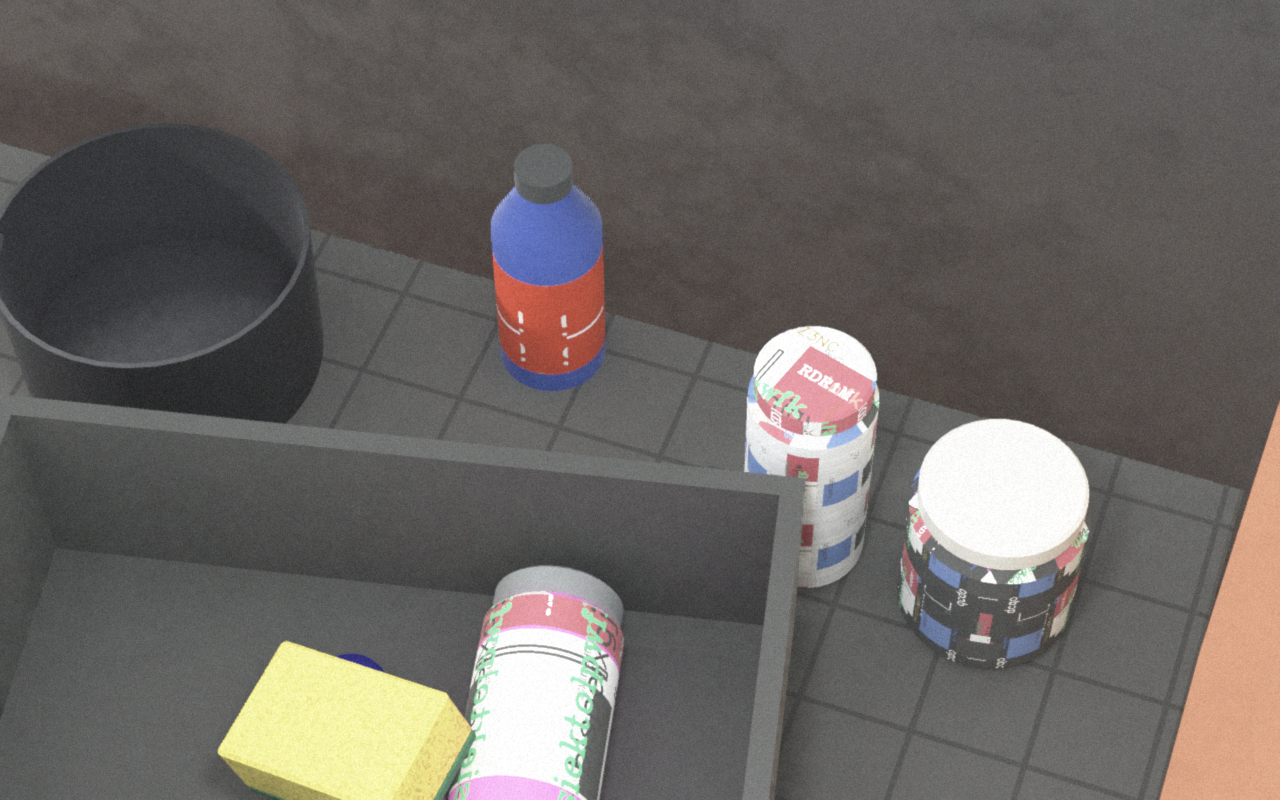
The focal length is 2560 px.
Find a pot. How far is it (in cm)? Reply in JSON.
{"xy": [163, 276], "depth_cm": 145.7}
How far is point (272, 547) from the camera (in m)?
1.318
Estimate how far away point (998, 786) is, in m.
1.261
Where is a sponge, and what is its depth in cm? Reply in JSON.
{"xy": [344, 733], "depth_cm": 118.1}
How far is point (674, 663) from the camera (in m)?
1.301
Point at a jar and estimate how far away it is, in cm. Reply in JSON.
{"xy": [543, 688], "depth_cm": 121.2}
